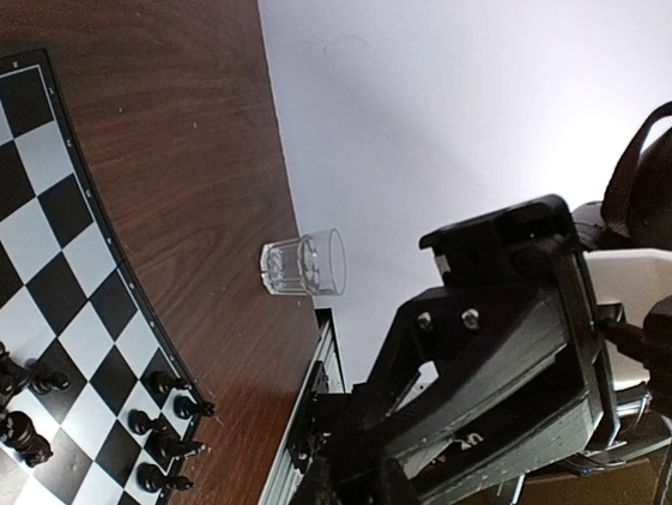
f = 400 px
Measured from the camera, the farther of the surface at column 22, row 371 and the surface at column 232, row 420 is the surface at column 232, row 420.
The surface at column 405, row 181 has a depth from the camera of 0.647 metres.
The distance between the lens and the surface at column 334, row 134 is 0.635 metres.
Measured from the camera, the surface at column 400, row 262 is 0.702 metres away.
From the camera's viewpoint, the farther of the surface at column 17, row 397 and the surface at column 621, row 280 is the surface at column 17, row 397.
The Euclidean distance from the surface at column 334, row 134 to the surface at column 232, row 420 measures 0.456 metres.
